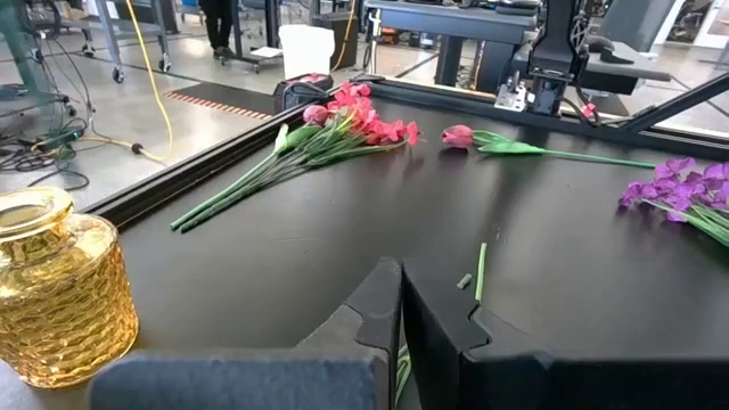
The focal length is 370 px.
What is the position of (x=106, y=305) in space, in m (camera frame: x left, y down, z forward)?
(0.145, 0.054, 0.203)

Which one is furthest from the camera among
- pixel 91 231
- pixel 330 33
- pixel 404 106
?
pixel 330 33

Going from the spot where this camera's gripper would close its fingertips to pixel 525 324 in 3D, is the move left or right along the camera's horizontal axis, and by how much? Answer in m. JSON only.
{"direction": "right", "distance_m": 0.105}

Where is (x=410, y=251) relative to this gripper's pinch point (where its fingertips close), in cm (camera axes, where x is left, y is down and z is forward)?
(-2.8, 1.9, 22.2)

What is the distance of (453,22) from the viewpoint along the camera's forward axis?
0.950 meters

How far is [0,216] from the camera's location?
170 millimetres

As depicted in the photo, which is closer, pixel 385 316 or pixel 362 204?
pixel 385 316

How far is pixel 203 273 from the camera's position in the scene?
0.955 feet

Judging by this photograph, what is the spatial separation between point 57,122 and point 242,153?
2975 mm

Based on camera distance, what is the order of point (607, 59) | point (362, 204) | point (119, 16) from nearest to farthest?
point (362, 204) < point (607, 59) < point (119, 16)

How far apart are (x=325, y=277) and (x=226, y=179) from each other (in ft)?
0.649

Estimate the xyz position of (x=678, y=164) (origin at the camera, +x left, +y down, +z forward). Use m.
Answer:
(-0.346, -0.049, 0.406)

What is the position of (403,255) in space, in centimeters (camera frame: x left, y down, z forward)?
(-3.2, 4.2, 32.6)

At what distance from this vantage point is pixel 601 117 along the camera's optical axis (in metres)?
0.652

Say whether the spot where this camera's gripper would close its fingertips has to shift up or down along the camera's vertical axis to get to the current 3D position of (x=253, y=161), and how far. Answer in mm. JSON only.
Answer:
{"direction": "up", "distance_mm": 78}

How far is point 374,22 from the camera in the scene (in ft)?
3.515

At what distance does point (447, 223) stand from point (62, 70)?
452.0 cm

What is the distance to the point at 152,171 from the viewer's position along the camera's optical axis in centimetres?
212.2

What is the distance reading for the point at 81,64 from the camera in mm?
3772

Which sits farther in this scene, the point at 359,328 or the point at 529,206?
the point at 529,206

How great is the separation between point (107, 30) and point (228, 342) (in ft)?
14.078

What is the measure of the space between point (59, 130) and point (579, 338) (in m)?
3.190

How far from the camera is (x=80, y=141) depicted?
238.2 centimetres

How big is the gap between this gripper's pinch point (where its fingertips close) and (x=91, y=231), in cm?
18.6

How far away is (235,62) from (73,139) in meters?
2.397

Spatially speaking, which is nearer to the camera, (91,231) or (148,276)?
(91,231)

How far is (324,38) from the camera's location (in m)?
2.939
